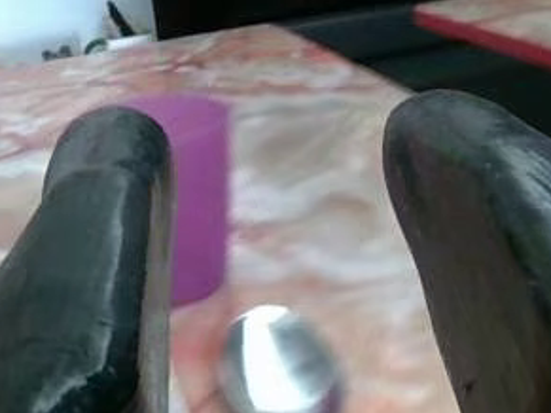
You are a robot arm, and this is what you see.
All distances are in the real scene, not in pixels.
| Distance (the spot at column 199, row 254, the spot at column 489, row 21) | 614 mm |
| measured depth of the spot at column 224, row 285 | 346 mm |
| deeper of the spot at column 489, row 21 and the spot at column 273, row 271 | The spot at column 489, row 21 |
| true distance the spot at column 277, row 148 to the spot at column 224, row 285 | 177 mm |
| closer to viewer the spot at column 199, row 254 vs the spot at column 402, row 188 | The spot at column 402, row 188 |
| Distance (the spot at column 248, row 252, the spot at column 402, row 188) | 275 mm |
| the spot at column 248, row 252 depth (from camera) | 371 mm |
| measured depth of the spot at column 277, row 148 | 505 mm |
